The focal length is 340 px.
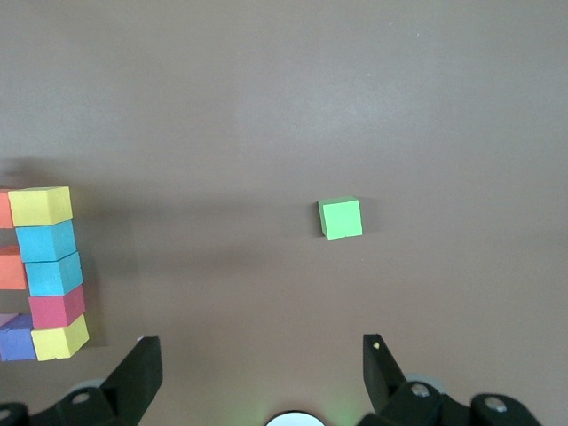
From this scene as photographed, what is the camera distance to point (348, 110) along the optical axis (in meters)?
0.59

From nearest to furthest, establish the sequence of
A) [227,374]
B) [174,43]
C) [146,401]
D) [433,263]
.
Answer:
[146,401] < [174,43] < [433,263] < [227,374]

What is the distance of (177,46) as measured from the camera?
56.5cm

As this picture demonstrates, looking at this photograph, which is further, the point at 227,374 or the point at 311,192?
the point at 227,374

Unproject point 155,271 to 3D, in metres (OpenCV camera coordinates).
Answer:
(-0.245, 0.106, 0.642)

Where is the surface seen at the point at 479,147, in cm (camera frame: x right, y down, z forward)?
(34.0, -11.7, 60.0)

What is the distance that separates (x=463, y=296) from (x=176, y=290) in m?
0.55

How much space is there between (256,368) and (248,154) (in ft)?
1.38

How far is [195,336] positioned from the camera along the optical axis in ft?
2.19

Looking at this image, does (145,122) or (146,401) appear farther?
(145,122)

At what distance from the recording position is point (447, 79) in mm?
578

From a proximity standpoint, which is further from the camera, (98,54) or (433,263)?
(433,263)

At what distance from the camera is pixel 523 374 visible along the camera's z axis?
68.8 cm

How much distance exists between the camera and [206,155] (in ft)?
1.97

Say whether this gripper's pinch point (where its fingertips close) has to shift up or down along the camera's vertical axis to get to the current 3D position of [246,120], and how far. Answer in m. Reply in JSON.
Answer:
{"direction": "up", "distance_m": 0.221}

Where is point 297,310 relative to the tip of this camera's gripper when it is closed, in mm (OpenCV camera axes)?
(33, 124, 494)

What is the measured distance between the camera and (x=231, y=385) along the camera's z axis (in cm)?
69.0

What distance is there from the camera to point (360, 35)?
564mm

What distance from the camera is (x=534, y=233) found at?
2.068 feet

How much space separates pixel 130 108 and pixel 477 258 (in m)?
0.68

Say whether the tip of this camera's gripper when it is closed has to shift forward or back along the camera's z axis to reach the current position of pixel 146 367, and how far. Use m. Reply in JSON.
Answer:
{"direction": "back", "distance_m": 0.027}

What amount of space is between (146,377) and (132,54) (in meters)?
0.58

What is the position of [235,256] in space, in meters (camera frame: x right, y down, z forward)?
(-0.094, 0.079, 0.637)

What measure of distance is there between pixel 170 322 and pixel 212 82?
17.75 inches

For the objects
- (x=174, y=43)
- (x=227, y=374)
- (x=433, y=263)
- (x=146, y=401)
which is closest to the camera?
(x=146, y=401)

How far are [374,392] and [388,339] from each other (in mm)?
591

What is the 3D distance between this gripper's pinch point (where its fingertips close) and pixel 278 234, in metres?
0.47
